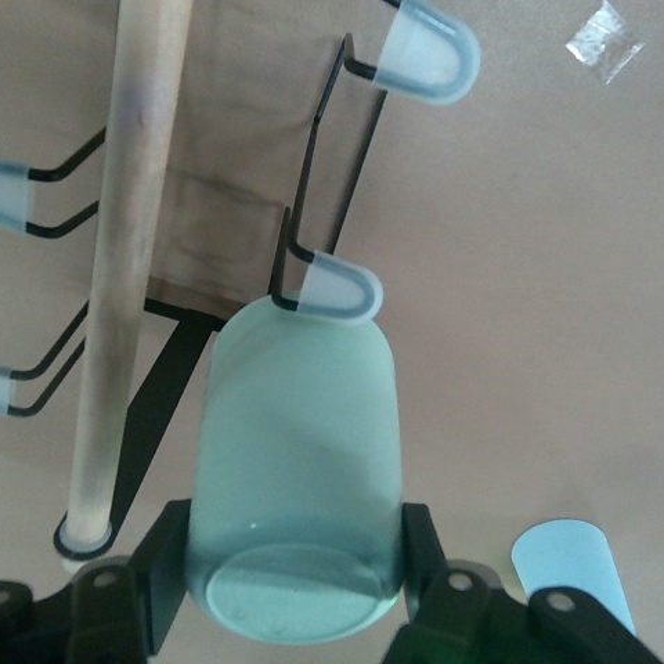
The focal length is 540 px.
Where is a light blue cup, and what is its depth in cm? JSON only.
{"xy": [295, 522], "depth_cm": 12.0}
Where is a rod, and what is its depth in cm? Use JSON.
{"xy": [154, 26], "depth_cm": 10.5}
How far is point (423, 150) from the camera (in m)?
0.281
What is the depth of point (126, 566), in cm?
11.9
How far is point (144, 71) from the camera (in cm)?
10.9
